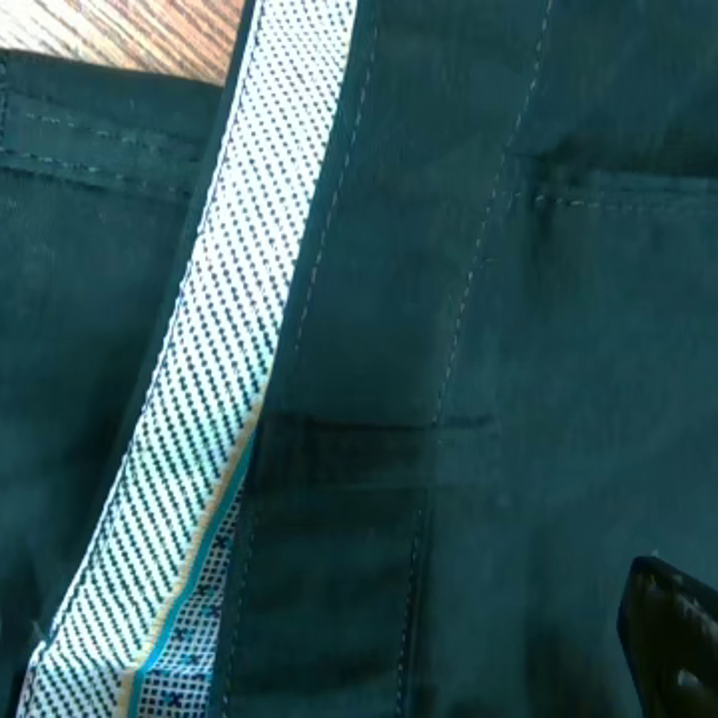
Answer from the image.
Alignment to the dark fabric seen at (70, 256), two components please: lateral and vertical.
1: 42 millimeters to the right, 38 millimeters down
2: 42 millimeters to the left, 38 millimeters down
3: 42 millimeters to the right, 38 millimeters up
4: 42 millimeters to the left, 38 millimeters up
4
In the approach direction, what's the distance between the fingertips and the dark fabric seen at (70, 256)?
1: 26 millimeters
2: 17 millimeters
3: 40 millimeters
3
